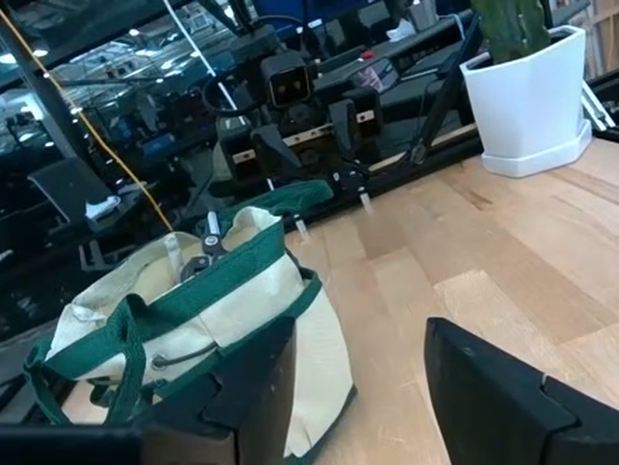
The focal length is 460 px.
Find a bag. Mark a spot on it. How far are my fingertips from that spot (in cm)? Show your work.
Where the fingertips would meet: at (359, 336), depth ≈ 11.0 cm
Bag: at (149, 329), depth ≈ 26.4 cm
Forward = object depth - fingertip depth = 26.4 - 11.0 = 15.4 cm
Right of the fingertips ≈ -10.8 cm
Down from the fingertips ≈ 2.3 cm
Total distance = √(forward² + right² + down²) = √(15.4² + (-10.8)² + 2.3²) = 18.9 cm
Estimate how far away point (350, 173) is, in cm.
75.7
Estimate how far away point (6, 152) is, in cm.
335.9
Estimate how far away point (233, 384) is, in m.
0.070
